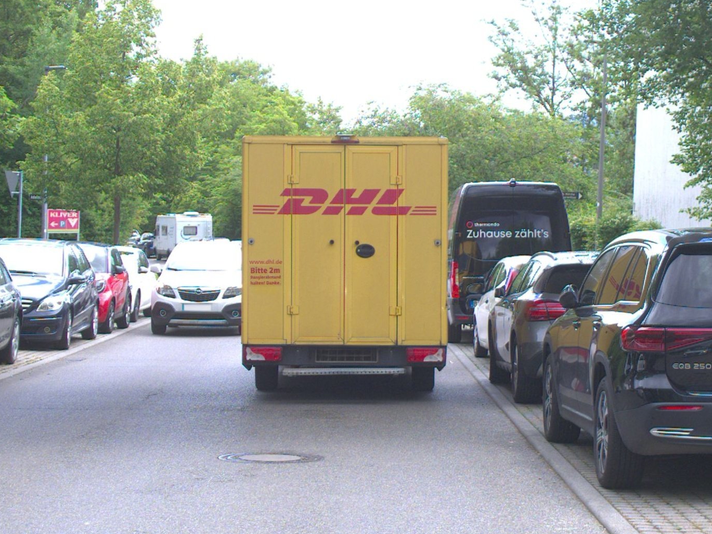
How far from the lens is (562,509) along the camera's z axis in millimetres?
10723

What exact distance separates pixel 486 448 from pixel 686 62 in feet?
49.5

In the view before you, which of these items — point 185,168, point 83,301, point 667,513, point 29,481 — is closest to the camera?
point 667,513

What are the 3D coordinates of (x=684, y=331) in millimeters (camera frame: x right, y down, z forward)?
(1927, 377, 10483)

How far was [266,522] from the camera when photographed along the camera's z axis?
33.3 ft

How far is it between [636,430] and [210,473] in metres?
3.13

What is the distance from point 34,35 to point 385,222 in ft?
157

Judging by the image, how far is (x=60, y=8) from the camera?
63.7 metres

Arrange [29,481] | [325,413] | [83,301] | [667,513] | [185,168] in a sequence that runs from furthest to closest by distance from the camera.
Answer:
[185,168], [83,301], [325,413], [29,481], [667,513]

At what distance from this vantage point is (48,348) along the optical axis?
2616 centimetres

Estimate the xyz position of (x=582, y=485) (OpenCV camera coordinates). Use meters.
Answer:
(1.48, 1.42, 11.69)

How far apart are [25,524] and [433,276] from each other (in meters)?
8.07

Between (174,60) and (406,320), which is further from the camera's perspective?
(174,60)

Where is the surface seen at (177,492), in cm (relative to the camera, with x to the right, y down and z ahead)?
(-115, 144, 1144)

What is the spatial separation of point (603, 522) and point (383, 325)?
754 cm

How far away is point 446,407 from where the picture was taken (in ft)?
58.4

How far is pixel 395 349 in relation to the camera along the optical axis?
17.6 meters

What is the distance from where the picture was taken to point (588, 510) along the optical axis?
10617 mm

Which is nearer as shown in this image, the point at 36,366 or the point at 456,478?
the point at 456,478

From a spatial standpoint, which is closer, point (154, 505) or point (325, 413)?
point (154, 505)

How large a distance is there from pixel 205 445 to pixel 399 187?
4373mm

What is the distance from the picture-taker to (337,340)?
17603 mm

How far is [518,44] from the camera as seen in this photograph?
3134 inches
